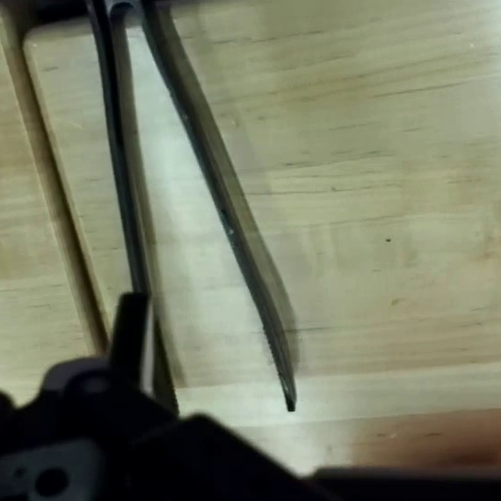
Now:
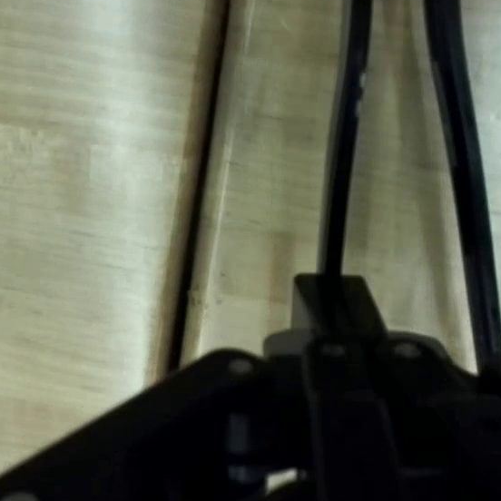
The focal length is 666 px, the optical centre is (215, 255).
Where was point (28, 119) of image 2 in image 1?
out of view
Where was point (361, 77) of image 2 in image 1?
[126, 141]
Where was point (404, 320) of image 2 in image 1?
[233, 282]
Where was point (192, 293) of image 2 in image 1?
[99, 307]
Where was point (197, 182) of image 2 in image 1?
[69, 234]
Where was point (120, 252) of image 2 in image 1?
[40, 295]
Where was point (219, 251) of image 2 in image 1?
[99, 274]
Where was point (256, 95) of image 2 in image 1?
[77, 170]
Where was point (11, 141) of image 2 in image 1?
out of view
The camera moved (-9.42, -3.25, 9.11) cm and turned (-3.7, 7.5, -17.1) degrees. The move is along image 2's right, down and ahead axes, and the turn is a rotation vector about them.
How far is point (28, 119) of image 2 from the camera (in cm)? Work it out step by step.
In image 1: out of view, so can't triangulate
Estimated depth ≈ 20.6 cm
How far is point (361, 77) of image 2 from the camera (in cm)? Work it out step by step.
In image 1: (126, 141)
Lens distortion: small
Corrected for the turn = (126, 141) rotated by (3.7, -7.5, 17.1) degrees = (80, 58)
Disparity in x = 80 - 361 = -281 px
Pixels from centre = 80 - 215 = -135 px
Depth = (focal length × move right - pixels from centre × move ahead) / disparity = (666 × (-9.42) - (-135) × 9.11) / (-281) = (-6273.72 - (-1229.85)) / (-281) = -5043.87 / (-281) = 17.9 cm
